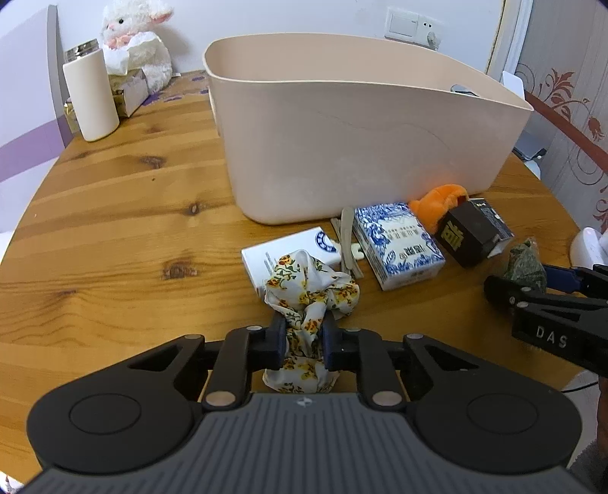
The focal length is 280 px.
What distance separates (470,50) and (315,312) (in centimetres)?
91.1

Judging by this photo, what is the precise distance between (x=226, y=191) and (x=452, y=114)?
19.8 cm

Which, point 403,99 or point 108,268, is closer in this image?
point 403,99

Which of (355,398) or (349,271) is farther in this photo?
(349,271)

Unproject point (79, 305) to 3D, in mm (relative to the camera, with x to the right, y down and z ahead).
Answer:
(-172, 44, 164)

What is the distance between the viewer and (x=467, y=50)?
587mm

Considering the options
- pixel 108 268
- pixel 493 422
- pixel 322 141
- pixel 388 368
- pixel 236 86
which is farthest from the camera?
pixel 108 268

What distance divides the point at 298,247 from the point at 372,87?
0.370ft

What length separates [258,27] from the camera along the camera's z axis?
48.5 cm

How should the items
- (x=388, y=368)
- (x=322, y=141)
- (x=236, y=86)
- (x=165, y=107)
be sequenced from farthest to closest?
(x=165, y=107) → (x=322, y=141) → (x=236, y=86) → (x=388, y=368)

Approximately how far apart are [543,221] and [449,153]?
0.673 feet

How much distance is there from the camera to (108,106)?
307 millimetres

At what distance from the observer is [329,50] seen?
28.1 cm

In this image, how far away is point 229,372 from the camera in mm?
72

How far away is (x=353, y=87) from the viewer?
0.434 feet

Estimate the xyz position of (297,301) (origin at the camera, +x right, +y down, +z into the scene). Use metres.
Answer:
(-0.004, 0.027, 0.145)

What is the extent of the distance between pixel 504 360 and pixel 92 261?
0.332m

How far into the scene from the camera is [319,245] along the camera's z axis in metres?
0.195

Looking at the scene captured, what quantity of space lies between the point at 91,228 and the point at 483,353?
0.344 meters

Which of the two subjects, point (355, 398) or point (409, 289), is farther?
point (409, 289)

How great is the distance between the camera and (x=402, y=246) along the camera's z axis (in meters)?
0.188

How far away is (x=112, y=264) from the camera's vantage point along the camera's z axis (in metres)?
0.190

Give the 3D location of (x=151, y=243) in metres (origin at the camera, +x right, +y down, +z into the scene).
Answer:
(-0.125, -0.005, 0.206)
